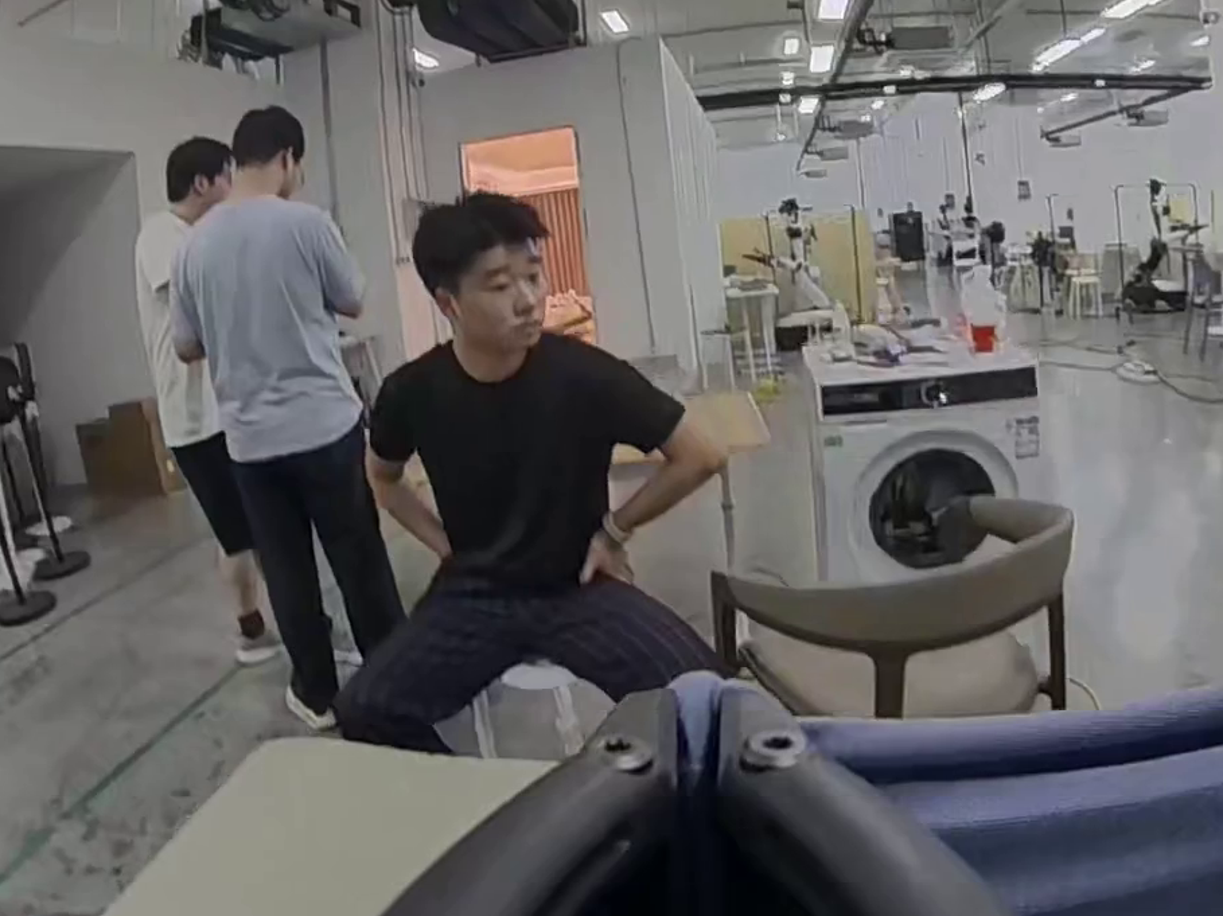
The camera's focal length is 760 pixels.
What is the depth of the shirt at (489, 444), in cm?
145.2
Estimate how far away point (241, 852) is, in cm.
71.6
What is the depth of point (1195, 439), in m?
3.56
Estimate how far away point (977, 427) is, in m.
1.88
